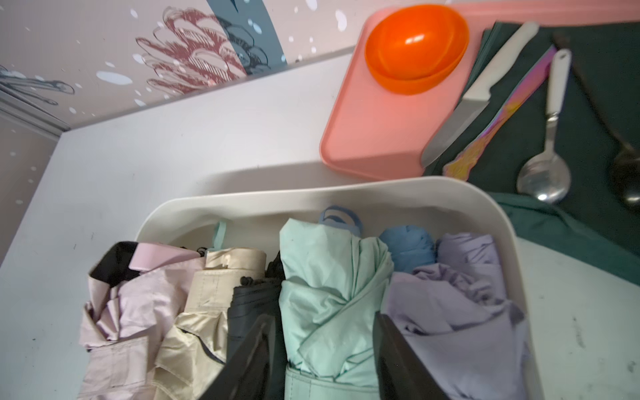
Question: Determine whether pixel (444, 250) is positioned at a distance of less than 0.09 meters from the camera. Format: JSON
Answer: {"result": false}

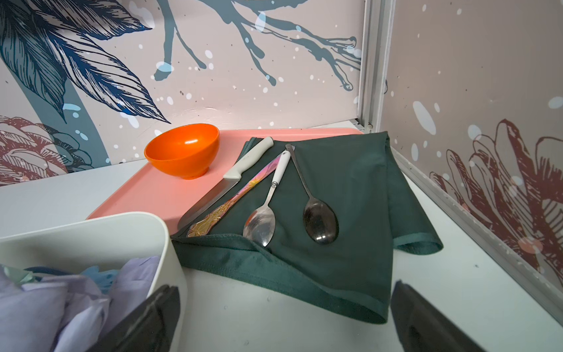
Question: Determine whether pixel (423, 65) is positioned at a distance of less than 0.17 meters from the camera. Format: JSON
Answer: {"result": false}

